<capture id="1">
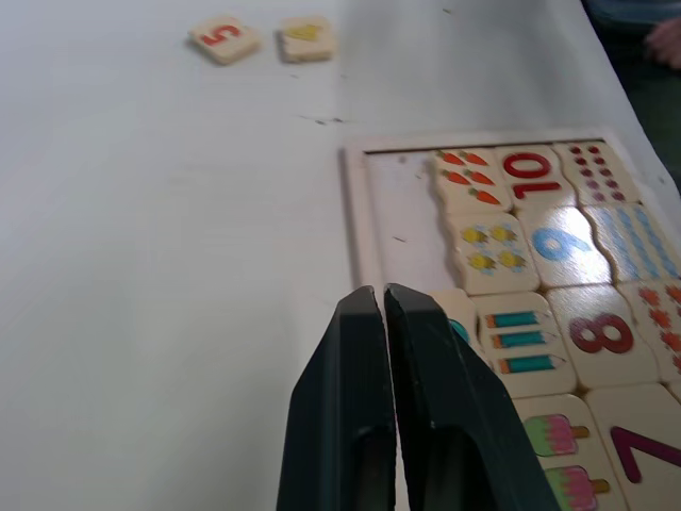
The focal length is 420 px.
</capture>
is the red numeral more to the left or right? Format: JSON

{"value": "right"}

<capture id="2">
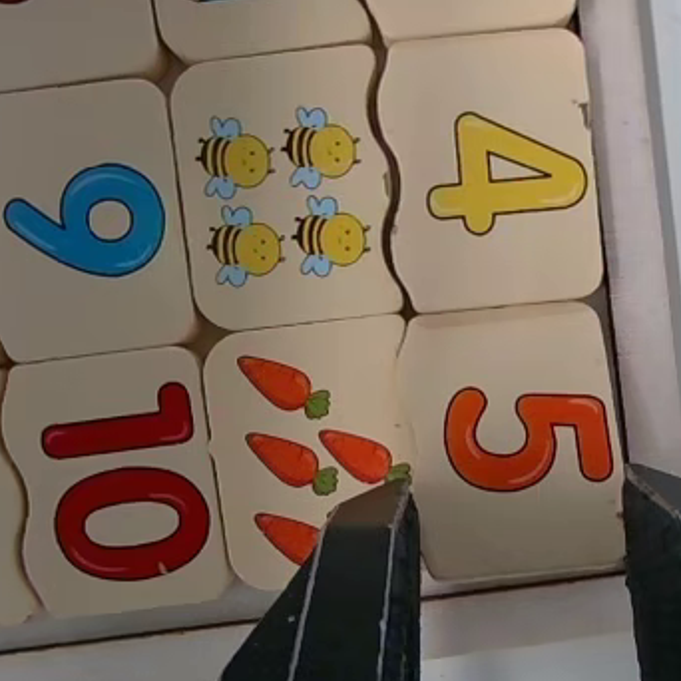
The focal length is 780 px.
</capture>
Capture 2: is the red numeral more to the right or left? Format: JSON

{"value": "right"}

